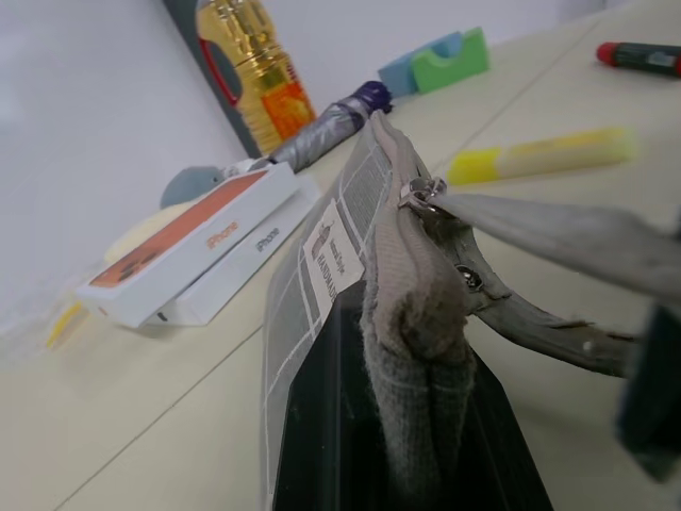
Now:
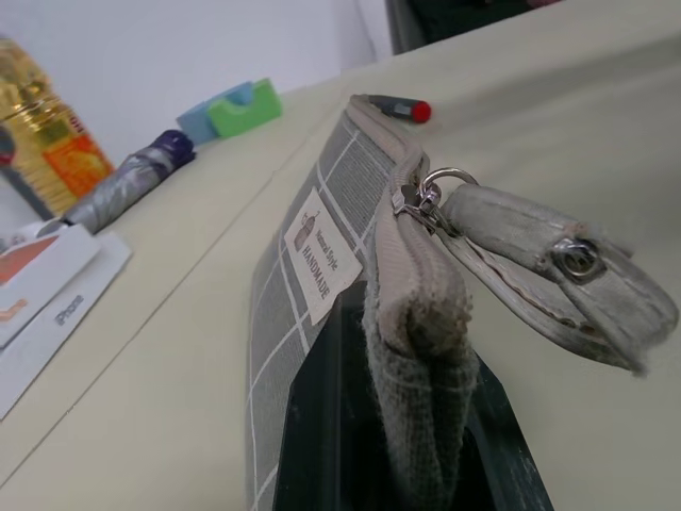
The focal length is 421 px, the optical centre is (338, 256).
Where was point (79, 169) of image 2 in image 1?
[288, 114]
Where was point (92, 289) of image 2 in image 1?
[286, 224]
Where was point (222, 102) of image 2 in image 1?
[427, 54]
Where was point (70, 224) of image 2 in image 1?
[275, 162]
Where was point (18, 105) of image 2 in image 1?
[249, 53]
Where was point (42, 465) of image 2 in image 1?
[235, 367]
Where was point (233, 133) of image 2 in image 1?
[433, 87]
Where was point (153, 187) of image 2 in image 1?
[348, 137]
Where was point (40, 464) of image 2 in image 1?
[234, 366]
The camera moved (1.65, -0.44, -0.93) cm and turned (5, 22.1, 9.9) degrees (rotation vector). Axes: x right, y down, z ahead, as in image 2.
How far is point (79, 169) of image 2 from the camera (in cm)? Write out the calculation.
Same point in image 1: (288, 114)
Lens distortion: small
Corrected for the turn = (288, 114) rotated by (-5, -22.1, -9.9) degrees = (86, 164)
Parallax in x = 86 - 79 = 7 px, too small to triangulate
Estimated depth ~ 51.7 cm
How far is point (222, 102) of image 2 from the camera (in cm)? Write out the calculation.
Same point in image 1: (427, 54)
Lens distortion: small
Corrected for the turn = (427, 54) rotated by (-5, -22.1, -9.9) degrees = (231, 98)
Parallax in x = 231 - 222 = 9 px, too small to triangulate
Estimated depth ~ 61.3 cm
